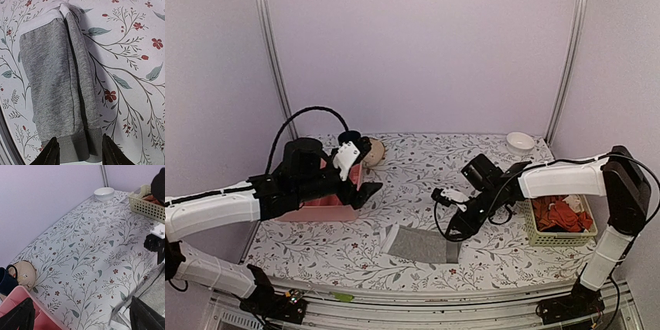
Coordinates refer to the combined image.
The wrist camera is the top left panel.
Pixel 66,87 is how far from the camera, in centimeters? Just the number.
12.6
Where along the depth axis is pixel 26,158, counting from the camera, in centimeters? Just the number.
16.5
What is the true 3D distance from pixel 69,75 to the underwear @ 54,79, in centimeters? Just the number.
1.8
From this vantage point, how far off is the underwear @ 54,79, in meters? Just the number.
0.126
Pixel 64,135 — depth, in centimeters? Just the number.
11.6
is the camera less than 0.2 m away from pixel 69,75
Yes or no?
yes
